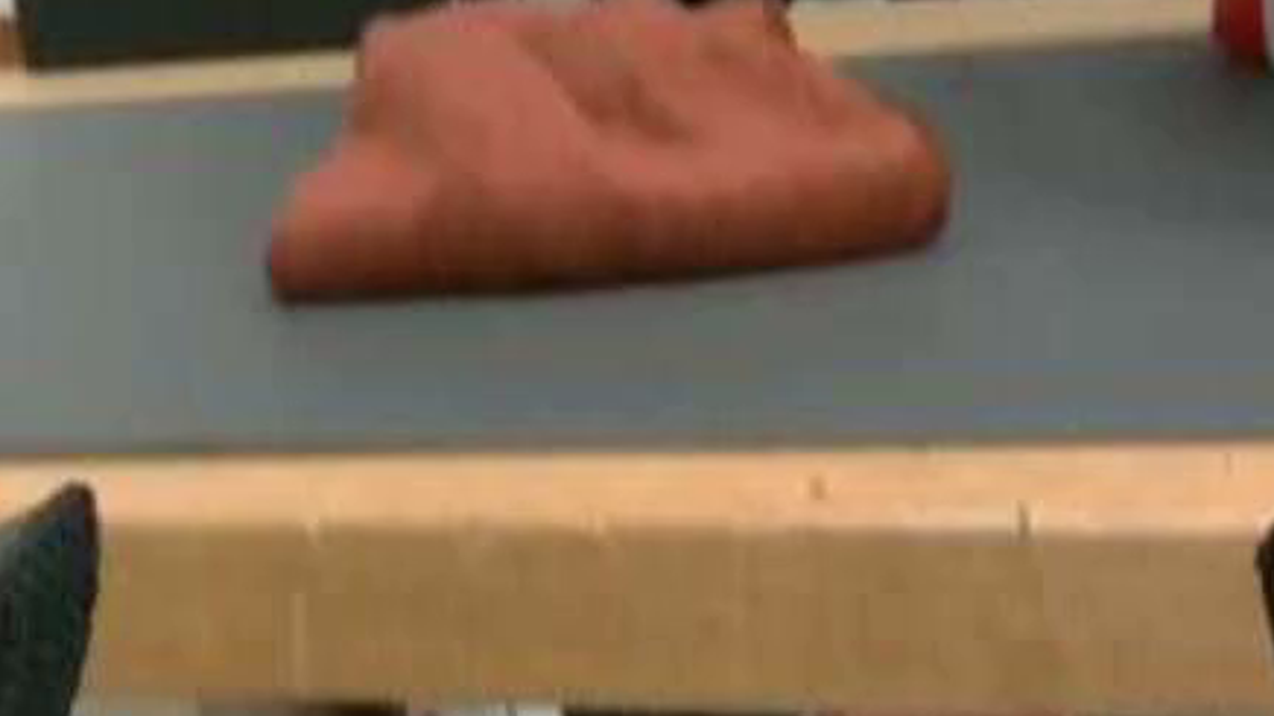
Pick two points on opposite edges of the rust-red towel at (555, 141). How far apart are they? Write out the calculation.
Physical size ≈ 12.6 cm
Edge pixels: (327, 156), (913, 119)
Apparent size = sqrt((913 - 327)^2 + (156 - 119)^2) = 587 px
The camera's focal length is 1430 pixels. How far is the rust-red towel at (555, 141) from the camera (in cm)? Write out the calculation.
Depth = focal length * physical size / apparent size = 1430 * 12.6 / 587 = 30.7 cm
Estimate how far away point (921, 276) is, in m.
0.281
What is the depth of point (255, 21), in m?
0.775
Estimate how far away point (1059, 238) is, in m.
0.297
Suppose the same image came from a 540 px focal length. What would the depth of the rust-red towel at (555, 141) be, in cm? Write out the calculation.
Depth = focal length * physical size / apparent size = 540 * 12.6 / 587 = 11.6 cm
